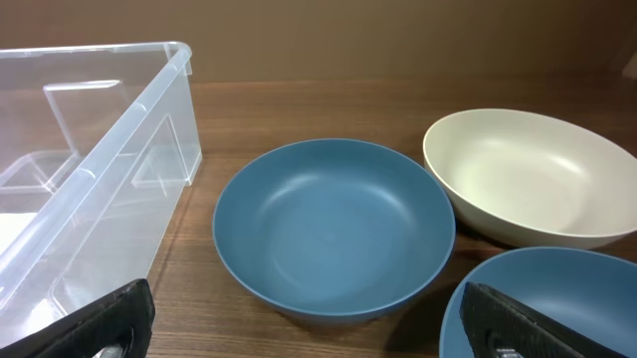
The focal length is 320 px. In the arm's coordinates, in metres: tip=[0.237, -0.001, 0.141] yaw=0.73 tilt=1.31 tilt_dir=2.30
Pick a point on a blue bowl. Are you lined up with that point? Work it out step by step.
Blue bowl: at (334, 225)
Going straight down, the gripper lands: below the image
Offset right in the image ≈ 0.015 m
Offset up in the image ≈ 0.162 m
Image right, in the arm's axes = (cos(yaw), sin(yaw)) = (cos(0.73), sin(0.73)) = (0.745, 0.667)
Image up, in the arm's axes = (-sin(yaw), cos(yaw)) = (-0.667, 0.745)
Move = offset right · image right + offset up · image up = 0.015 · (0.745, 0.667) + 0.162 · (-0.667, 0.745) = (-0.097, 0.131) m
Goal = tip + move = (0.237, -0.001) + (-0.097, 0.131) = (0.140, 0.130) m
Distance to move = √((-0.097)² + 0.131²) = 0.163 m
Lined up (within 0.02 m)? 0.163 ≥ 0.02, so no
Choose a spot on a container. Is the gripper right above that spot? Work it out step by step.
Container: at (101, 149)
Going straight down, the gripper lands: below the image
Offset right in the image ≈ -0.136 m
Offset up in the image ≈ 0.115 m
Image right, in the arm's axes = (cos(yaw), sin(yaw)) = (cos(0.73), sin(0.73)) = (0.745, 0.667)
Image up, in the arm's axes = (-sin(yaw), cos(yaw)) = (-0.667, 0.745)
Move = offset right · image right + offset up · image up = -0.136 · (0.745, 0.667) + 0.115 · (-0.667, 0.745) = (-0.178, -0.005) m
Goal = tip + move = (0.237, -0.001) + (-0.178, -0.005) = (0.059, -0.006) m
Distance to move = √((-0.178)² + (-0.005)²) = 0.178 m
Lined up (within 0.02 m)? 0.178 ≥ 0.02, so no
